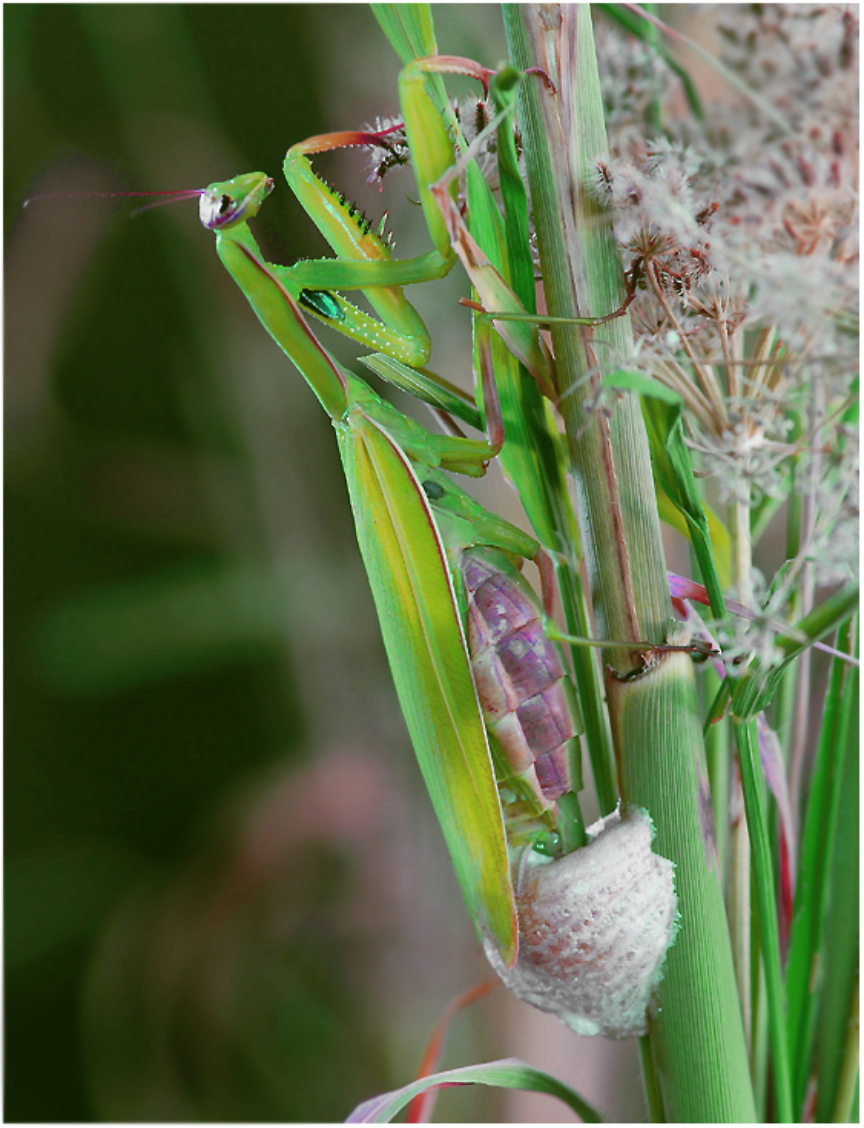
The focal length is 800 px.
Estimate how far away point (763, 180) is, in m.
0.054
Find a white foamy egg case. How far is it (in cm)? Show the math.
Location: (596, 927)
Endpoints: (568, 1025), (626, 808)
Size in the image = √((626 − 568)² + (1025 − 808)²) = 225 px
Real size ≈ 1.9 cm
Depth = focal length × real size ÷ size in the image = 800 × 1.9 ÷ 225 = 6.8 cm
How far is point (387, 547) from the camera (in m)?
0.077
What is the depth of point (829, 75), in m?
0.053
